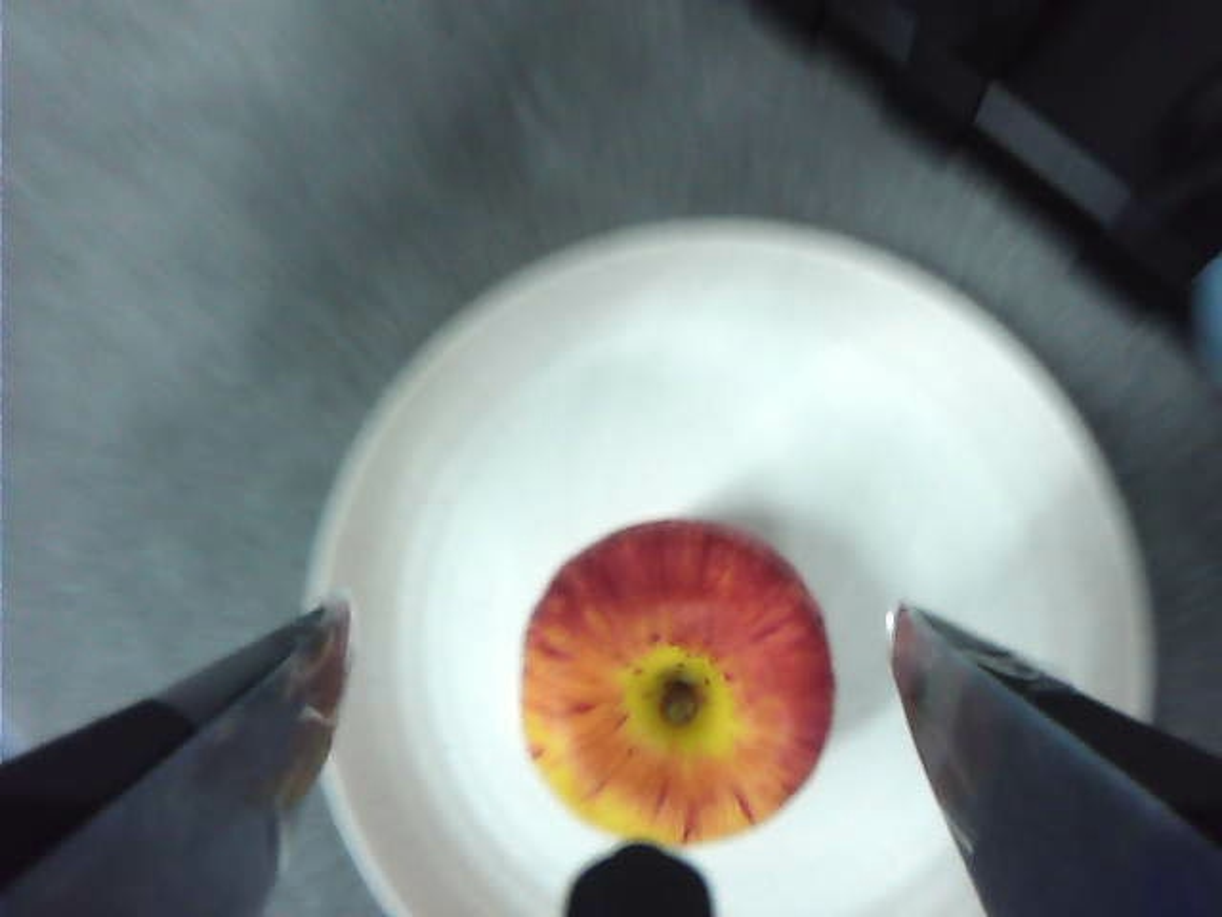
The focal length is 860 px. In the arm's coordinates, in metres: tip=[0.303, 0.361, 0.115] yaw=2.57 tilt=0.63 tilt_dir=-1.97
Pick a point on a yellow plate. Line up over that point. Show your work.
Yellow plate: at (575, 383)
Where the gripper would land: (643, 630)
Offset right in the image ~ -0.025 m
Offset up in the image ~ 0.069 m
Image right, in the arm's axes = (cos(yaw), sin(yaw)) = (cos(2.57), sin(2.57)) = (-0.841, 0.541)
Image up, in the arm's axes = (-sin(yaw), cos(yaw)) = (-0.541, -0.841)
Move = offset right * image right + offset up * image up = -0.025 * (-0.841, 0.541) + 0.069 * (-0.541, -0.841) = (-0.016, -0.072) m
Target = tip + move = (0.303, 0.361) + (-0.016, -0.072) = (0.287, 0.289) m
Length of the move = sqrt((-0.016)**2 + (-0.072)**2) = 0.074 m
Lined up before the move (within 0.02 m)? 0.074 >= 0.02, so no
